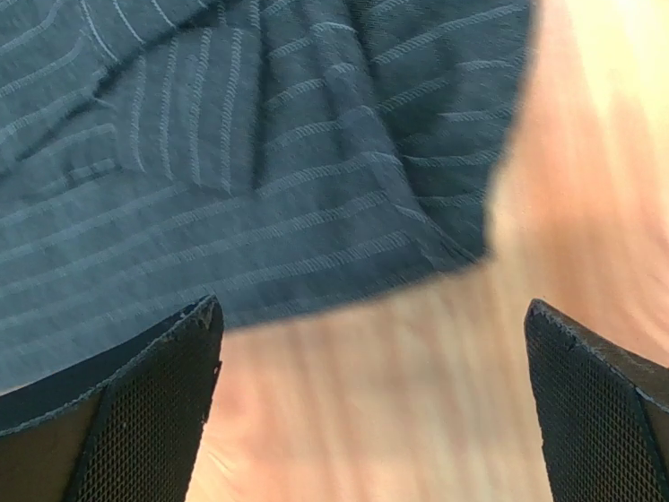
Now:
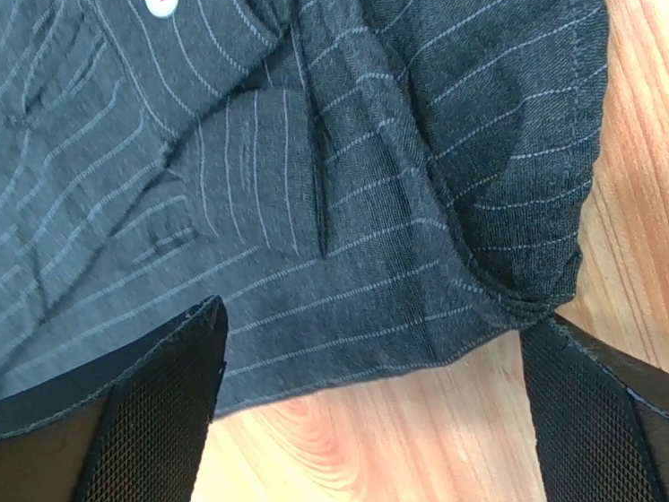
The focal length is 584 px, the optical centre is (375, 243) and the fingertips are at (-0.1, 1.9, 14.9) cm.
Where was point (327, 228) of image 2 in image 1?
[259, 165]
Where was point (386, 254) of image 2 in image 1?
[320, 195]
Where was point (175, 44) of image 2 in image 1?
out of view
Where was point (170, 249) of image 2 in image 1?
[85, 181]
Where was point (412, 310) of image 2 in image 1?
[345, 249]
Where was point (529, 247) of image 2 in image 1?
[446, 199]
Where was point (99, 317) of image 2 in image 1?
out of view
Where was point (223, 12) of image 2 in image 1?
out of view
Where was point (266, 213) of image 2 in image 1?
[202, 148]
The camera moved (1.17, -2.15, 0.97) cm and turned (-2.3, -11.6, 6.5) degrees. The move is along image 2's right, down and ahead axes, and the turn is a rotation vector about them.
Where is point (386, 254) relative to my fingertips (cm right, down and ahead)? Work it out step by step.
Match in image 1: (320, 195)
Lens distortion: small
With the camera's turn undone = (320, 195) rotated by (2.3, 11.6, -6.5) degrees = (432, 171)
Shift in y = 171 - 254 = -83 px
Pixels from centre = 171 - 243 = -72 px
Depth = (focal length · move down - pixels from centre · move ahead) / shift = (584 · (-2.15) - (-72) · 0.97) / (-83) = (-1255.6 - (-69.84)) / (-83) = -1185.76 / (-83) = 14.3 cm
Right of the camera = (x - centre x) · depth / focal length = (386 - 375) · 14.3 / 584 = 0.3 cm
Down from the camera = (y - centre y) · depth / focal length = (254 - 243) · 14.3 / 584 = 0.3 cm
From the fingertips = (right, down, depth) - fingertips = (0.3, 0.3, 14.3) - (-0.1, 1.9, 14.9) = (0.4, -1.6, -0.6) cm
Between the fingers? maybe
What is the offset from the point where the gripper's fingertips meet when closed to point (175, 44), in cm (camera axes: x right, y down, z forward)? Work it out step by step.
Match in image 1: out of view, so can't triangulate
Depth by eye ≈ 16.0 cm
Right of the camera = (x - centre x) · depth / focal length = (175 - 375) · 16.0 / 584 = -5.5 cm
Down from the camera = (y - centre y) · depth / focal length = (44 - 243) · 16.0 / 584 = -5.5 cm
From the fingertips = (right, down, depth) - fingertips = (-5.5, -5.5, 16.0) - (-0.1, 1.9, 14.9) = (-5.4, -7.4, 1.1) cm
Between the fingers? no
